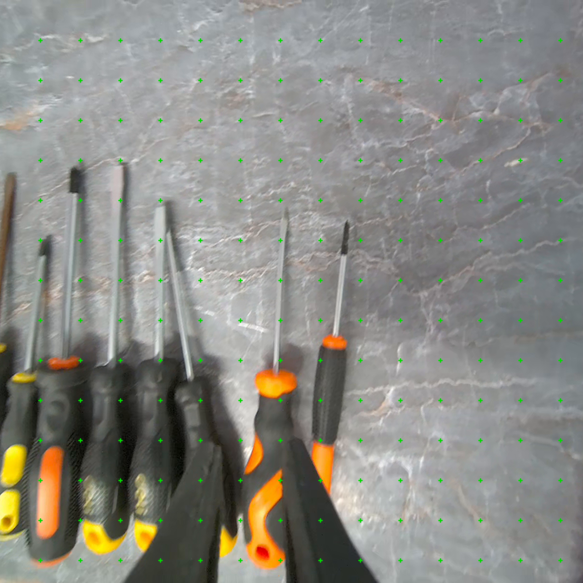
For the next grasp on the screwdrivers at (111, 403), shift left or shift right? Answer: left
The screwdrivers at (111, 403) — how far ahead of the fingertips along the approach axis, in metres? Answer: 0.060 m
